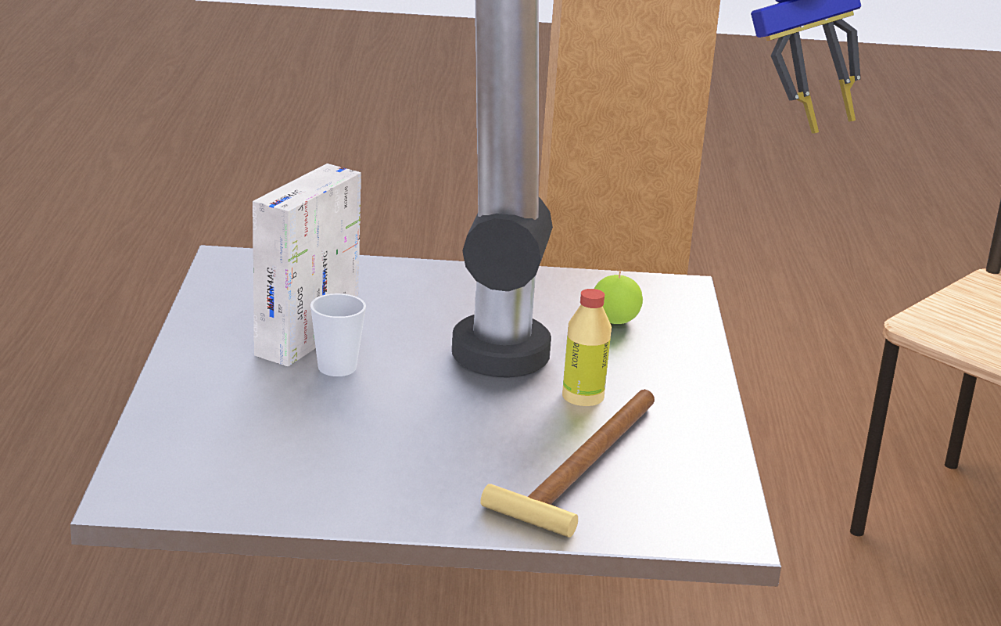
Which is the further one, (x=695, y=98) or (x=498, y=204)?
(x=695, y=98)

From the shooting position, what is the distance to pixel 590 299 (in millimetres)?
1981

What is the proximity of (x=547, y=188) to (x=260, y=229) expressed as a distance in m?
1.052

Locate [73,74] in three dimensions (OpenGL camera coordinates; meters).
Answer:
(-1.452, 0.809, -5.434)

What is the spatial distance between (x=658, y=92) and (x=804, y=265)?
1.575 meters

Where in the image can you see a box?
(303,257)

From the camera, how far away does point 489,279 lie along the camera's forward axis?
2.038m

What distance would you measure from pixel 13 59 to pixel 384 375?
3.919 meters

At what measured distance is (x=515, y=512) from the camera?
1778 millimetres

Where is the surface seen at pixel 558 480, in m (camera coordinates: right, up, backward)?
(0.066, -0.191, -1.824)

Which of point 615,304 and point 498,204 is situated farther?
point 615,304

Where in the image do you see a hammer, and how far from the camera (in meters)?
[566, 474], 1.838 meters

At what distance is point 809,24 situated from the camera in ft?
6.255

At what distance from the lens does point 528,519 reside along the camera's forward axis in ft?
5.817

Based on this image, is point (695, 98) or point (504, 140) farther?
point (695, 98)

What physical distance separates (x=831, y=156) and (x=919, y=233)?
62.8 cm

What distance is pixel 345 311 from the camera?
208.2 centimetres

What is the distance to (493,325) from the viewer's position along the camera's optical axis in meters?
2.084

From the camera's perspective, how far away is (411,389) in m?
2.045
